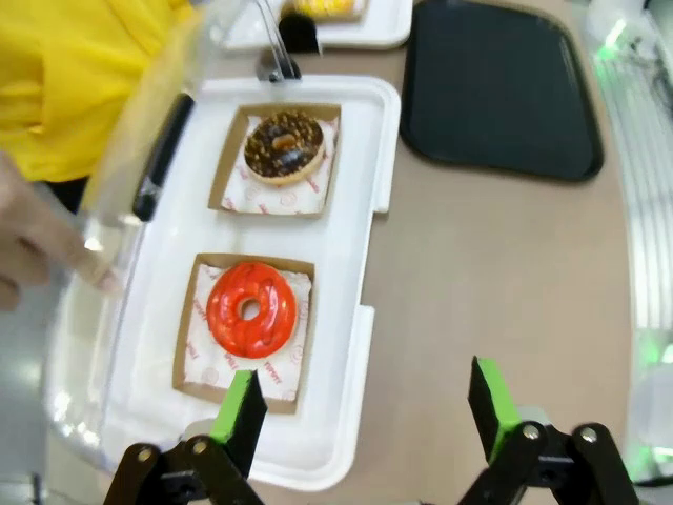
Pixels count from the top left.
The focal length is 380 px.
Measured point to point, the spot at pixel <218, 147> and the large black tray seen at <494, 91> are 14.4 inches apart.
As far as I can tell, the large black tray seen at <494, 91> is 16.9 inches from the camera.
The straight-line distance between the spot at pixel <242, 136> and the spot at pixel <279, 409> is 12.6 inches.
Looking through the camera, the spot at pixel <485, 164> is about 15.8 inches away.
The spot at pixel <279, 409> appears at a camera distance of 13.5 inches.
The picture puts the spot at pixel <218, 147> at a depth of 17.6 inches.
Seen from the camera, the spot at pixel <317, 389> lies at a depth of 14.0 inches.
